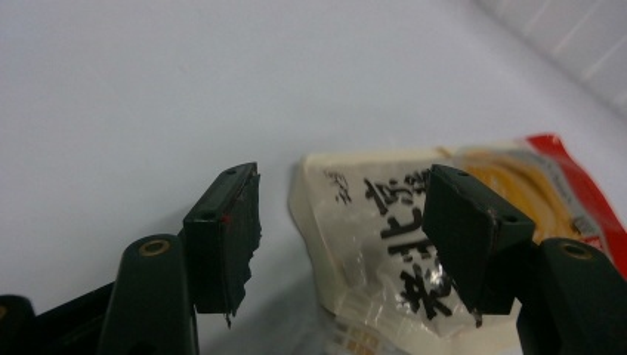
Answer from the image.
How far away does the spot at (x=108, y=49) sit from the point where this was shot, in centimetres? 16.5 centimetres
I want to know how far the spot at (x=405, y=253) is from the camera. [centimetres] 11.2 centimetres
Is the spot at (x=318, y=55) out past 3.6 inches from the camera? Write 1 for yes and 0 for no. 1
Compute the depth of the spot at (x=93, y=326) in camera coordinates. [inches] 2.4 inches
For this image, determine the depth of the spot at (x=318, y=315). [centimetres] 11.9 centimetres
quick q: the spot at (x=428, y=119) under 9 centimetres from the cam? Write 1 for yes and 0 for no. 0
